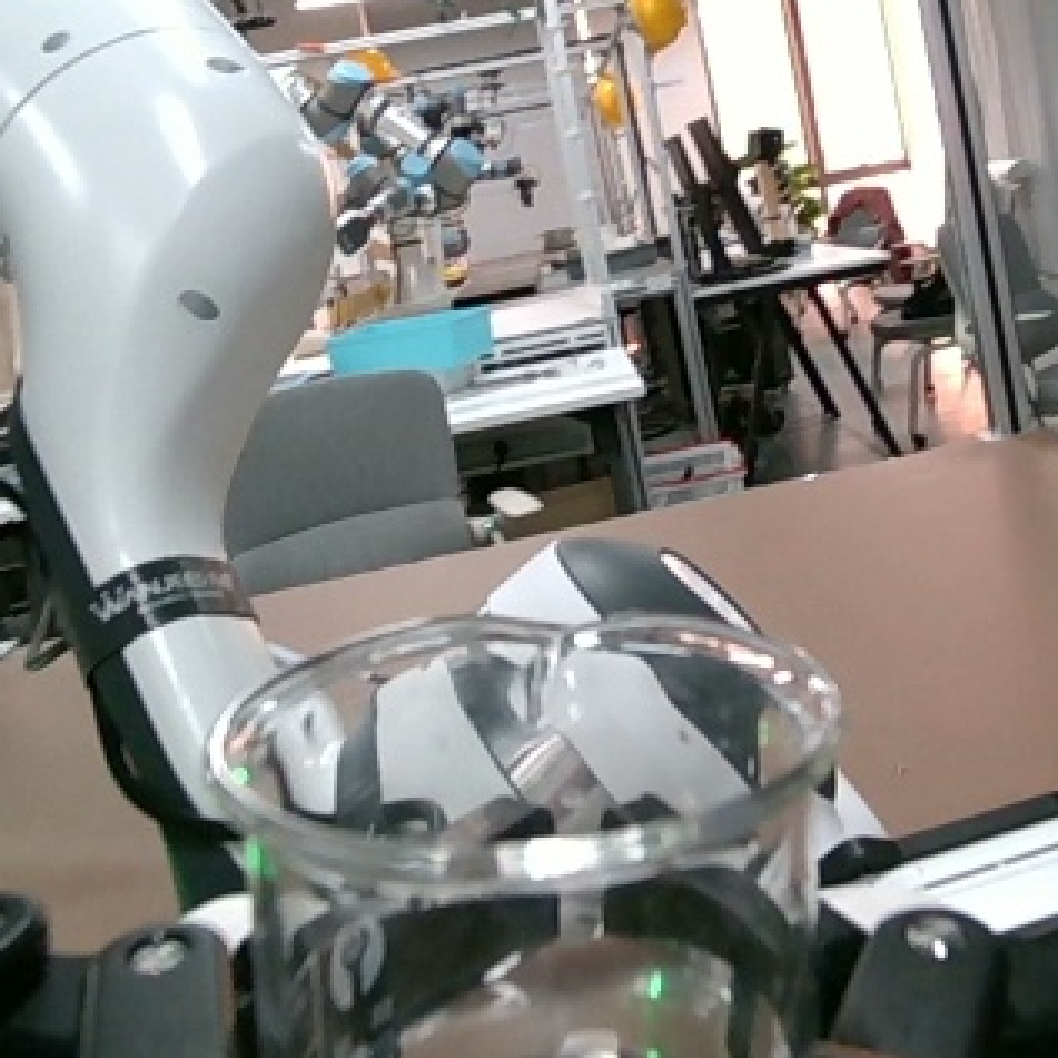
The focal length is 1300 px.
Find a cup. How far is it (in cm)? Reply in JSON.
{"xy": [529, 856], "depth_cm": 10.2}
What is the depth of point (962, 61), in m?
1.405
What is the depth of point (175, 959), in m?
0.108
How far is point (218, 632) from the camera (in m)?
0.427
